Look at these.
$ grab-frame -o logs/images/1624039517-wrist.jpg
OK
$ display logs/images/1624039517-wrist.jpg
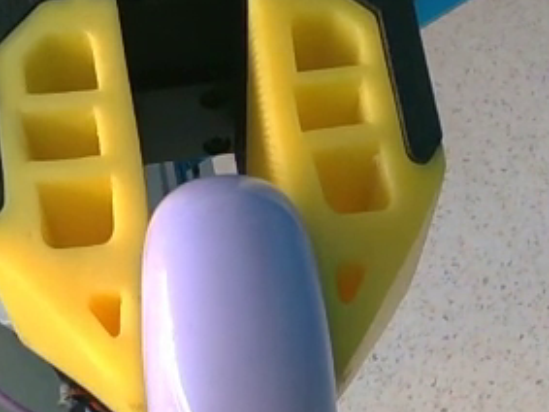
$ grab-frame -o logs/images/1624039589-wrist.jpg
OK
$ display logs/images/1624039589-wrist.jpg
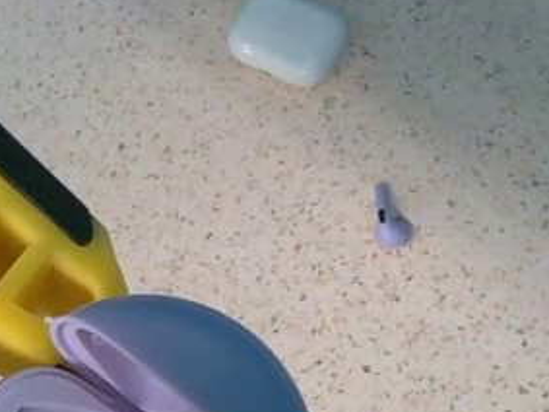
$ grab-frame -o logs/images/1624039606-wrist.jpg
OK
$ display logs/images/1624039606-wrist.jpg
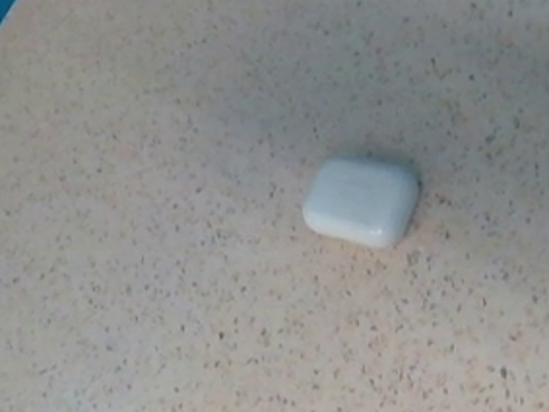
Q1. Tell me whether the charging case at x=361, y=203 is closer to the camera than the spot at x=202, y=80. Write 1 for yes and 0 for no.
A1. 1

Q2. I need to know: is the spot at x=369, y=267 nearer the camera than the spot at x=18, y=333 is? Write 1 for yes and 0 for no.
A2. 1

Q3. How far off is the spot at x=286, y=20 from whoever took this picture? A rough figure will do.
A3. The camera sees the spot at x=286, y=20 at a depth of 49cm.

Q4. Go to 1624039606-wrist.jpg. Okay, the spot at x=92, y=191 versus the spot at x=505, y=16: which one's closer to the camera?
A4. The spot at x=92, y=191 and the spot at x=505, y=16 differ in depth, and the closer of them is the spot at x=505, y=16.

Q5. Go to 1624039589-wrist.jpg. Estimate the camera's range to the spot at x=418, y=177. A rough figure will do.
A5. The camera sees the spot at x=418, y=177 at a depth of 38cm.

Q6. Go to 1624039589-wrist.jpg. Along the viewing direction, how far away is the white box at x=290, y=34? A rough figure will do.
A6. The camera sees the white box at x=290, y=34 at a depth of 39cm.

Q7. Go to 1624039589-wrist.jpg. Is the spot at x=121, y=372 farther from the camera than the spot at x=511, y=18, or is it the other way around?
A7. In terms of distance to the camera, between the spot at x=121, y=372 and the spot at x=511, y=18 the larger belongs to the spot at x=511, y=18.

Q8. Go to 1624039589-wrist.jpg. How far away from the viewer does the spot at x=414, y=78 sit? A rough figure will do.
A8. The distance between the lens and the spot at x=414, y=78 is 40cm.

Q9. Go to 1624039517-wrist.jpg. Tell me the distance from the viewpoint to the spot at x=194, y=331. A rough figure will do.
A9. The depth of the spot at x=194, y=331 is 8cm.

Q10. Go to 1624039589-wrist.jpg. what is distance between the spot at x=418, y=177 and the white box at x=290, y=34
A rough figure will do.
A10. A string stretched from the spot at x=418, y=177 to the white box at x=290, y=34 would measure 10cm.

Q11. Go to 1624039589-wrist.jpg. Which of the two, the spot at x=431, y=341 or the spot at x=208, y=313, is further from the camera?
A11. Of the spot at x=431, y=341 and the spot at x=208, y=313, the one farther from the camera is the spot at x=431, y=341.

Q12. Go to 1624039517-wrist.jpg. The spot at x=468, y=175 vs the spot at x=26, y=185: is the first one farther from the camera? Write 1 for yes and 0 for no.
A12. 1

